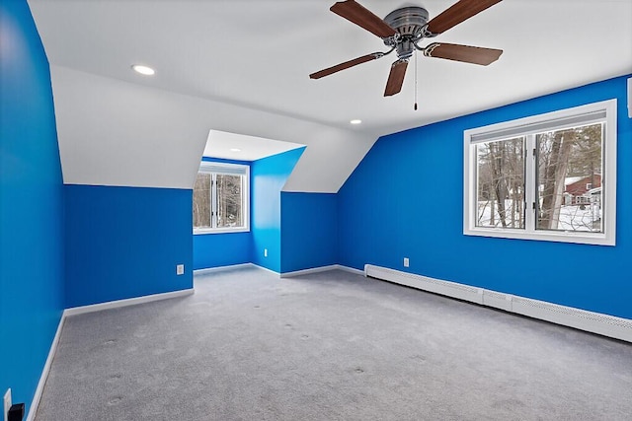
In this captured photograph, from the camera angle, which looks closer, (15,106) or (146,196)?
(15,106)

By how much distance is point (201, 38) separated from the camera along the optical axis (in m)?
2.08

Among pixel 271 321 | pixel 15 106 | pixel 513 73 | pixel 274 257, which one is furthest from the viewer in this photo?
pixel 274 257

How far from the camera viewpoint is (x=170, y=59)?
2377mm

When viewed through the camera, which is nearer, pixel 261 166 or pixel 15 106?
pixel 15 106

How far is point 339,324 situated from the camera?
122 inches

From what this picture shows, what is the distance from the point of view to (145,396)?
193 cm

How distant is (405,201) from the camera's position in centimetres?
458

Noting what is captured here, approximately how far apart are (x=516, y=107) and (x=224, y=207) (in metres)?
4.73

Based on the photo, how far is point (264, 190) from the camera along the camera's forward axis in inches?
219

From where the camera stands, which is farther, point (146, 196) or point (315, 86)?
point (146, 196)

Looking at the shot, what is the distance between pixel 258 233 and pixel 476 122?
389 centimetres

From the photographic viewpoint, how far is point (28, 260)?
1.74 meters

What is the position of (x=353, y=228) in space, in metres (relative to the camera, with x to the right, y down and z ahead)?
(0.65, 0.31, 5.48)

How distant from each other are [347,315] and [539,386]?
1756mm

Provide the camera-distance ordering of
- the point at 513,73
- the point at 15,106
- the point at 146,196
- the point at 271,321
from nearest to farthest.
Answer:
the point at 15,106
the point at 513,73
the point at 271,321
the point at 146,196

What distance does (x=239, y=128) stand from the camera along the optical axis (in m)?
3.84

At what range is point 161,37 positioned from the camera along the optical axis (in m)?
2.07

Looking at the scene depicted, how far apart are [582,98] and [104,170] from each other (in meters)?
4.93

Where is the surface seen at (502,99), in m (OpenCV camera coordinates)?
(1.96, -1.18, 3.28)

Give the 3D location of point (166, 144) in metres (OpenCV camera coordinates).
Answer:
(-1.72, -0.76, 3.57)

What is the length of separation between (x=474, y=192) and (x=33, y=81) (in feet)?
13.8

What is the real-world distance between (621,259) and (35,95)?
15.2ft
